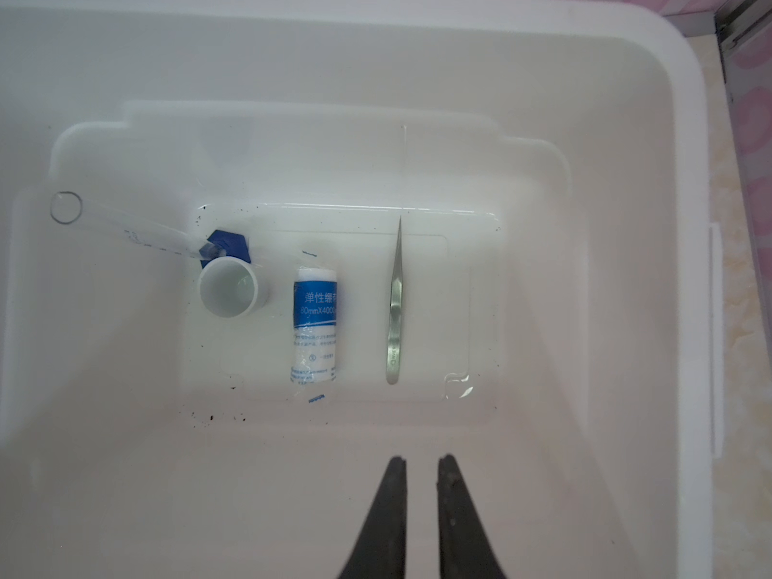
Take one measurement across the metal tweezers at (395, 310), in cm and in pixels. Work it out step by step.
Actual size ≈ 13.4 cm
Edges: (392, 383), (400, 218)
Apparent size = √((400 - 392)² + (383 - 218)²) = 165 px
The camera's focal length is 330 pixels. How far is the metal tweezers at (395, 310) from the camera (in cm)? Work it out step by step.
Distance from the camera = focal length · actual size / apparent size = 330 · 13.4 / 165 = 26.8 cm
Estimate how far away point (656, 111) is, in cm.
13.0
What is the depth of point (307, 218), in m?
0.281
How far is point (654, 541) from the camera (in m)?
0.127
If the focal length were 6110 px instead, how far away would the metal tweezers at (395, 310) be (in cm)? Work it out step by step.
Distance from the camera = focal length · actual size / apparent size = 6110 · 13.4 / 165 = 496.2 cm
